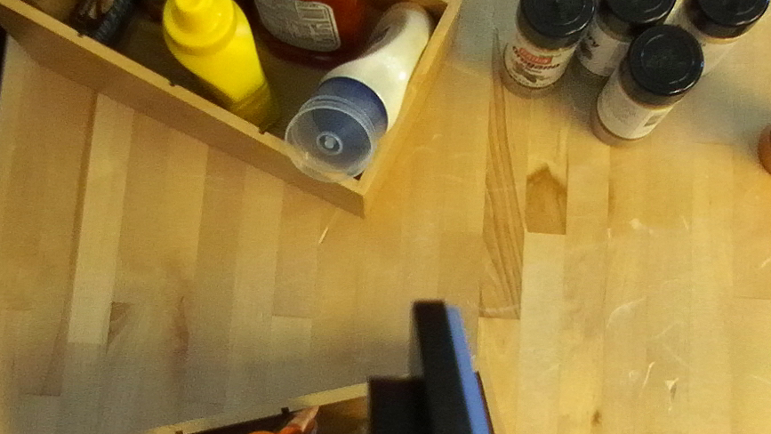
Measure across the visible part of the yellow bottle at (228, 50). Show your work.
True span: about 3.9 cm
Edge pixels: (198, 76), (251, 32)
Span in the image = sqrt((251 - 198)^2 + (76 - 32)^2) = 69 px
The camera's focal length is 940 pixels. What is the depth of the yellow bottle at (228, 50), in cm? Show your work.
Distance from the camera = focal length * true span / span in the image = 940 * 3.9 / 69 = 53.1 cm
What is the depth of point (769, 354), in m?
0.62
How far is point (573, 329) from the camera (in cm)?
62.9
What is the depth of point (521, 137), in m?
0.65
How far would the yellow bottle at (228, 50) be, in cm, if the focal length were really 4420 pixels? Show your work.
Distance from the camera = focal length * true span / span in the image = 4420 * 3.9 / 69 = 249.8 cm
